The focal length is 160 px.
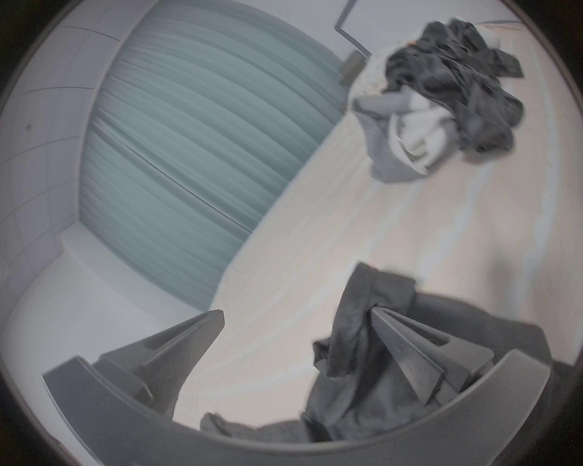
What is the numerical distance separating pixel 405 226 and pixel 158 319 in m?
2.56

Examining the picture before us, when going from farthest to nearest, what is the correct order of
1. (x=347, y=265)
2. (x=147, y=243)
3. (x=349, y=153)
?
(x=147, y=243), (x=349, y=153), (x=347, y=265)

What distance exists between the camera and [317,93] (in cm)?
100.6

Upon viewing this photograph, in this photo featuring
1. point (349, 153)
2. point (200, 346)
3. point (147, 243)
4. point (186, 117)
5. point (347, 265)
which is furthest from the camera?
point (147, 243)

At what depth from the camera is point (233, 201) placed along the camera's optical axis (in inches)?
53.07

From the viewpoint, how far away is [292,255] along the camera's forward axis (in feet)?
1.18

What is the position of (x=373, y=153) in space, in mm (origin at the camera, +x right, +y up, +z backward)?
(125, 123, -209)

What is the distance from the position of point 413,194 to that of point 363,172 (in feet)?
0.50

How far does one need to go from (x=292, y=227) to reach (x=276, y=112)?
1099mm

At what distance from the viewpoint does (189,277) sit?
1.70 metres

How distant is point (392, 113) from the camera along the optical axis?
5.96 inches

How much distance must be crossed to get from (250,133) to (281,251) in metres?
1.12

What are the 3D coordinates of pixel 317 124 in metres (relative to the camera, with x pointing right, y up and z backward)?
(0.208, 0.878, -1.109)

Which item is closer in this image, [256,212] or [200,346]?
[200,346]

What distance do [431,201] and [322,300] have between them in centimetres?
18.0

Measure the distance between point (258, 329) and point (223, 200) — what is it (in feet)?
4.19

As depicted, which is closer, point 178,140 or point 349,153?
point 349,153

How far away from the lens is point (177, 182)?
1217 millimetres

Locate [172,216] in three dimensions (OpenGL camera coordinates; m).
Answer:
(-1.200, 0.167, -1.351)

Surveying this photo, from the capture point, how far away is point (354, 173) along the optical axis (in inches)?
12.66

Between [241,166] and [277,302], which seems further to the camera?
[241,166]

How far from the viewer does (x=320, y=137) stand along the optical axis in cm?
115.4

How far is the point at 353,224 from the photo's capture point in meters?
0.24
